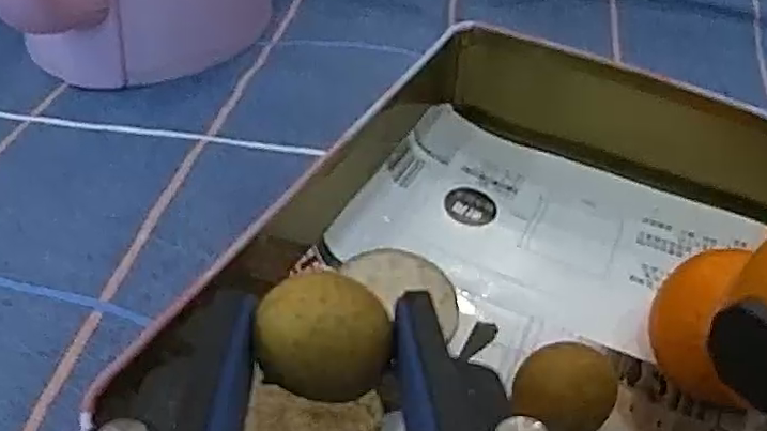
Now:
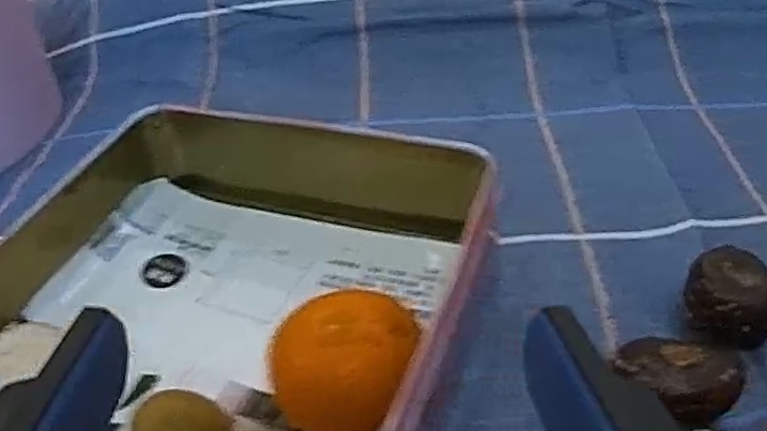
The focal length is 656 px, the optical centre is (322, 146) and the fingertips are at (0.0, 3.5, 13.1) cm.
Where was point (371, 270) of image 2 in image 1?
[685, 234]
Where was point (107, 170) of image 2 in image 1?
[423, 84]
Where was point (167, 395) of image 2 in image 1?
[564, 349]
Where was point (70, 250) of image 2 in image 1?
[371, 170]
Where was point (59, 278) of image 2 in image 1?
[359, 201]
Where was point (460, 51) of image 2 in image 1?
[700, 36]
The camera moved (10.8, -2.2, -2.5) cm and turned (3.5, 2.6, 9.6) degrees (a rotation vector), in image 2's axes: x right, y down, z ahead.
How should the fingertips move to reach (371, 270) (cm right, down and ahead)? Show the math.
In image 1: (685, 234)
Lens distortion: too large to triangulate
Estimated depth ≈ 24.0 cm
Right of the camera = (x − centre x) × depth / focal length = (371 − 322) × 24.0 / 656 = 1.8 cm
Down from the camera = (y − centre y) × depth / focal length = (270 − 146) × 24.0 / 656 = 4.5 cm
Offset = (right, down, depth) − fingertips = (1.8, 4.5, 24.0) − (0.0, 3.5, 13.1) = (1.8, 1.0, 10.9) cm
Is that point where the fingertips would close? no
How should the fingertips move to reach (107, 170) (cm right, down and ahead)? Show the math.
In image 1: (423, 84)
Lens distortion: small
With the camera's turn undone = (423, 84) rotated by (-3.5, -2.6, -9.6) degrees = (384, 111)
Shift in x = 384 − 107 = 277 px
Pixels from centre = 384 − 322 = 62 px
Depth = (focal length × move right − pixels from centre × move ahead) / shift = (656 × 10.8 − 62 × (-2.5)) / 277 = (7084.8 − (-155)) / 277 = 7239.8 / 277 = 26.1 cm
Right of the camera ≈ -8.9 cm
Down from the camera ≈ 1.0 cm
Offset = (right, down, depth) − fingertips = (-8.9, 1.0, 26.1) − (0.0, 3.5, 13.1) = (-8.9, -2.5, 13.0) cm
Is that point where the fingertips would close? no
